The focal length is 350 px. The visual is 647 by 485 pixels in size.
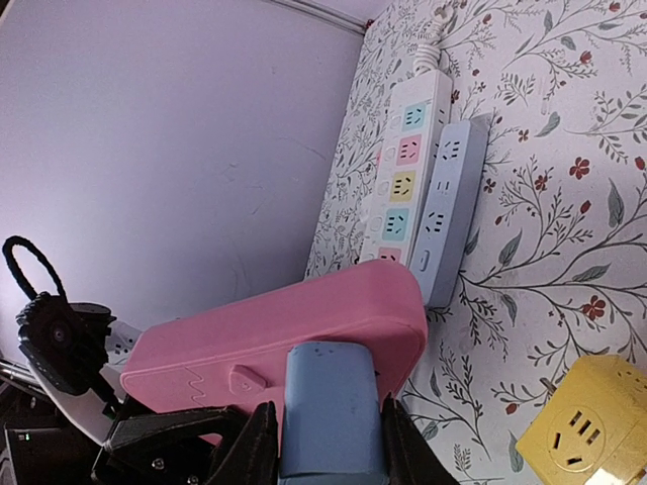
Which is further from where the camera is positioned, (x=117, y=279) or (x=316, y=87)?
(x=316, y=87)

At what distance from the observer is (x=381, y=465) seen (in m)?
0.069

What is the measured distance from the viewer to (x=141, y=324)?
67.3 centimetres

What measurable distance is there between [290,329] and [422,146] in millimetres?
290

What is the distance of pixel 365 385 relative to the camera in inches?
3.39

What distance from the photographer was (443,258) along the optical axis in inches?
11.18

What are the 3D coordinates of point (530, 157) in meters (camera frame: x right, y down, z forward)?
(0.164, -0.067, 0.238)

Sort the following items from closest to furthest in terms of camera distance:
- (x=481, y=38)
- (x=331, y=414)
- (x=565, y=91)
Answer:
(x=331, y=414), (x=565, y=91), (x=481, y=38)

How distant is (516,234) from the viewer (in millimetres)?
240

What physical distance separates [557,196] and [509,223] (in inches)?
1.95

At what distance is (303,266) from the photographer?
0.782 meters

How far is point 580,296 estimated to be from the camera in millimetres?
175

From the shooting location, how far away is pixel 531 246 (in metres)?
0.223

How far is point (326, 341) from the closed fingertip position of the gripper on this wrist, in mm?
23

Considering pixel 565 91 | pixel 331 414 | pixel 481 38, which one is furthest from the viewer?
pixel 481 38

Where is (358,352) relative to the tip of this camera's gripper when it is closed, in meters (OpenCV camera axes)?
(0.008, -0.020, 0.004)

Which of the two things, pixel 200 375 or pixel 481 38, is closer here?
pixel 200 375

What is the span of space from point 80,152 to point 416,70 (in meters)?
0.679

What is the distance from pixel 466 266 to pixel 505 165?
0.095 meters

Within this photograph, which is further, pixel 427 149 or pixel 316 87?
pixel 316 87

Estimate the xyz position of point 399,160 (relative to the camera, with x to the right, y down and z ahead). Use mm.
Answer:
(82, -89, 368)

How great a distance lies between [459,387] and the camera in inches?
10.03

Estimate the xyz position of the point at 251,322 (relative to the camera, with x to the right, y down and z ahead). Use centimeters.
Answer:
(-2.6, 2.9, 11.8)

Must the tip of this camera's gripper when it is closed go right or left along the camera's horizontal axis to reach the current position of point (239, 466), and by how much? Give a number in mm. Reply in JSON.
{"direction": "left", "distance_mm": 20}

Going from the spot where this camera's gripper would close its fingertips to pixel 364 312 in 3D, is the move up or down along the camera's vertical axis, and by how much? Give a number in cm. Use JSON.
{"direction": "up", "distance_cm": 3.1}

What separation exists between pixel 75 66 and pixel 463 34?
0.782 m

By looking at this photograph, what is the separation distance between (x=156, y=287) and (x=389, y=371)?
0.693 m
